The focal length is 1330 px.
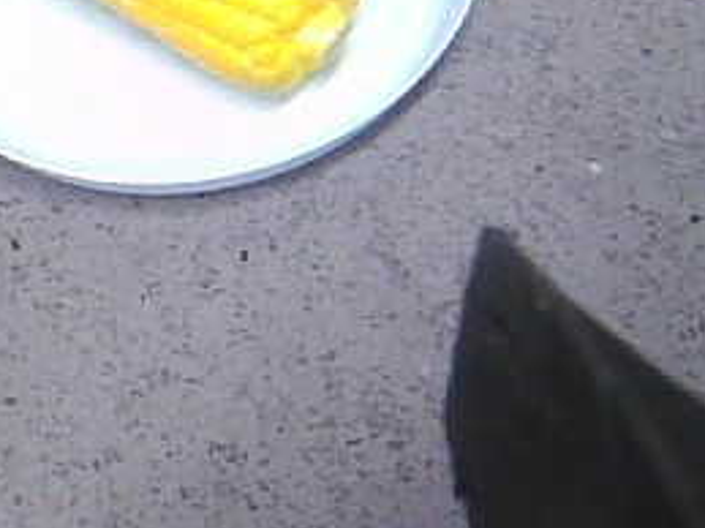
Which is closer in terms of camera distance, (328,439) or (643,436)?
(643,436)

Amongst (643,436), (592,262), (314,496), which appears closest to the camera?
(643,436)

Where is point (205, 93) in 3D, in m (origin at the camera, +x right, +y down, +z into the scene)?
(-0.041, -0.047, 0.373)

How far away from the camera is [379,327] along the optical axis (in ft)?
1.130

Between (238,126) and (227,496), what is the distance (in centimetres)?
10.1

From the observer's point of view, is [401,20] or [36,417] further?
[401,20]

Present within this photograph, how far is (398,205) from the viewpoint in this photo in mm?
361

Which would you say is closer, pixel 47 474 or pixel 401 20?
pixel 47 474

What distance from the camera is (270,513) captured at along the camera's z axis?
322 millimetres

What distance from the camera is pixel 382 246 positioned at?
0.355 meters

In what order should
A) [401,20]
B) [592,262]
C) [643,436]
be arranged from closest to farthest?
[643,436], [592,262], [401,20]

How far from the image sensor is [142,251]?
1.157 feet

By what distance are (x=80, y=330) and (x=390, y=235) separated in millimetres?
84

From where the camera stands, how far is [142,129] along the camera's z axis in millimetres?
365

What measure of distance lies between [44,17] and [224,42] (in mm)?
71

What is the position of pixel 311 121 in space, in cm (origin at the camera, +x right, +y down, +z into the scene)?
(-1.1, -3.9, 36.7)

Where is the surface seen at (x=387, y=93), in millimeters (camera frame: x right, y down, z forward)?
(10, -46, 366)

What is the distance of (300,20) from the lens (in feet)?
1.140

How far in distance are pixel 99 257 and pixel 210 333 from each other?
0.123ft

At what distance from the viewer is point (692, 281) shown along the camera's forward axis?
0.352 m

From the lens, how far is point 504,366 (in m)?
0.114

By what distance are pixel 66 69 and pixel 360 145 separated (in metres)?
0.087
